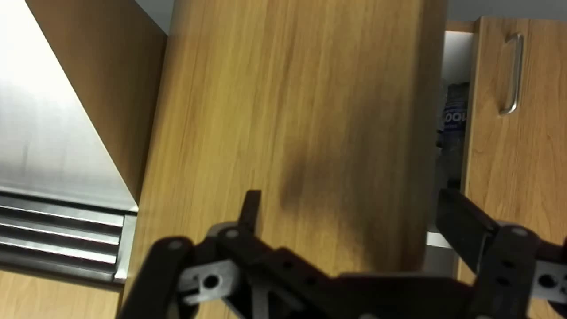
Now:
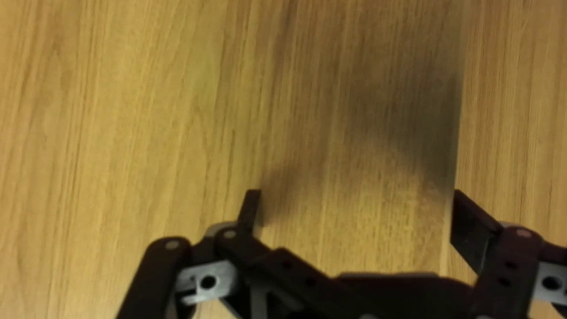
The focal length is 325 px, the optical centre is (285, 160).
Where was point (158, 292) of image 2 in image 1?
on the gripper
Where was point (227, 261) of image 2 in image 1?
on the gripper
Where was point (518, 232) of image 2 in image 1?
on the gripper
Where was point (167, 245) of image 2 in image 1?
on the gripper
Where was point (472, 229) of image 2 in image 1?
on the gripper
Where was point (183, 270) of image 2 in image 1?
on the gripper
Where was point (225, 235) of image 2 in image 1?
on the gripper
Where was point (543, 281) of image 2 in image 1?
on the gripper
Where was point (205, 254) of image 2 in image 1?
on the gripper
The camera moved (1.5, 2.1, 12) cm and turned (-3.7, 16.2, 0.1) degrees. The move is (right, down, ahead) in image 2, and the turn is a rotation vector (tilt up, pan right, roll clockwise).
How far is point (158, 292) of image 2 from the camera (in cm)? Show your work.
Match in image 1: it moves with the camera, so can't triangulate
Estimated depth ≈ 8.7 cm
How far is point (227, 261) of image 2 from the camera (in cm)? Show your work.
Match in image 1: it moves with the camera, so can't triangulate
Estimated depth ≈ 10.9 cm
